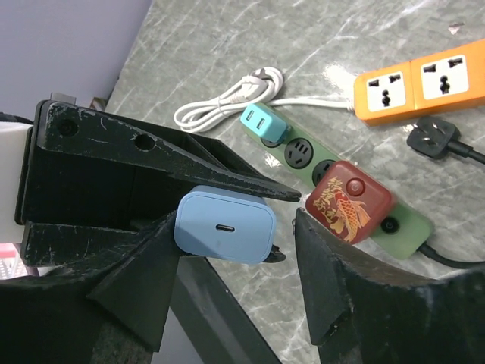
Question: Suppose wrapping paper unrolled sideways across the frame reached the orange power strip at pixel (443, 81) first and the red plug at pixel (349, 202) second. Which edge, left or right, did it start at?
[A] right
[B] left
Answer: [A]

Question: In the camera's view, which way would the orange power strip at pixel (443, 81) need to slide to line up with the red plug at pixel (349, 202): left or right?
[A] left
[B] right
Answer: [A]

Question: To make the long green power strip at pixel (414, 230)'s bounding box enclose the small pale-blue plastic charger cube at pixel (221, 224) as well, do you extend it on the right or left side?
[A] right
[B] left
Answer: [B]

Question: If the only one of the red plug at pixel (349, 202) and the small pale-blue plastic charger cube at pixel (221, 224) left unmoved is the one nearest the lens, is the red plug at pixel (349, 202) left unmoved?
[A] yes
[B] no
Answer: [B]

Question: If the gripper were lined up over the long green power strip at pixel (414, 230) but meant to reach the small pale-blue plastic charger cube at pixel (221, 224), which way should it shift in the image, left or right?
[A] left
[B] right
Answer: [A]

